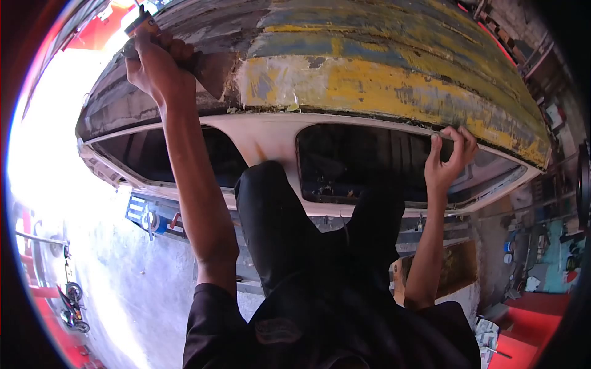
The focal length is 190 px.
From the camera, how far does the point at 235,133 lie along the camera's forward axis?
14.21 inches

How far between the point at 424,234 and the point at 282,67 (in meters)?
0.409

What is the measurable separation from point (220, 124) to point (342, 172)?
63.2 cm

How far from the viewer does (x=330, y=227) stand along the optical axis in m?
0.847

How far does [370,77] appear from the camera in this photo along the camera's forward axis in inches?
9.28

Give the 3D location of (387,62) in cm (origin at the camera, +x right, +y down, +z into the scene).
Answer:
(13.2, -19.1, 21.9)

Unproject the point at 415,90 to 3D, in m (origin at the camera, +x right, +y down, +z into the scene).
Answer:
(0.182, -0.157, 0.232)

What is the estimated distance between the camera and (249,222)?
0.416 meters

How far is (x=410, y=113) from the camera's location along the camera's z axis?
0.255 m

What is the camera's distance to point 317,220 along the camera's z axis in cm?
87.0

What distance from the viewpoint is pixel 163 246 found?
1.962 m

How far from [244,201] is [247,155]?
0.360 ft

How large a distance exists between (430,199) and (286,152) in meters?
0.314

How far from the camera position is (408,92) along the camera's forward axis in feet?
0.777

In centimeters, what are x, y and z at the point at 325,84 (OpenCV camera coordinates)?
(3.7, -15.5, 25.3)

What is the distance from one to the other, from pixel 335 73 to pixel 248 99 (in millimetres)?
144

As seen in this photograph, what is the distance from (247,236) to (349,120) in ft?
1.091

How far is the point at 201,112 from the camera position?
29.6 cm
